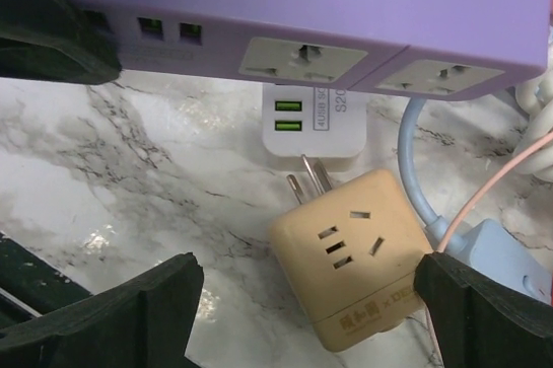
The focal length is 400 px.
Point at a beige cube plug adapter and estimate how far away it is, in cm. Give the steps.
Position in the image: (350, 247)
Endpoints: (324, 193), (392, 328)
Size in pixels = √((392 − 324)² + (328 − 193)²) = 151 px
Physical size ≈ 5.8 cm
Depth = focal length × physical size / size in pixels = 400 × 5.8 / 151 = 15.4 cm
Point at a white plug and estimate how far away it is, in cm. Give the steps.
Position in the image: (317, 123)
Endpoints: (263, 125), (365, 130)
Size in pixels = √((365 − 263)² + (130 − 125)²) = 102 px
Physical size ≈ 4.7 cm
Depth = focal length × physical size / size in pixels = 400 × 4.7 / 102 = 18.4 cm
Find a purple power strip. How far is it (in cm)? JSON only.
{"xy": [177, 19], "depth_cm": 9.3}
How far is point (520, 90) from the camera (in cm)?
16.5
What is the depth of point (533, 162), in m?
0.182
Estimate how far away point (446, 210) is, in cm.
21.5
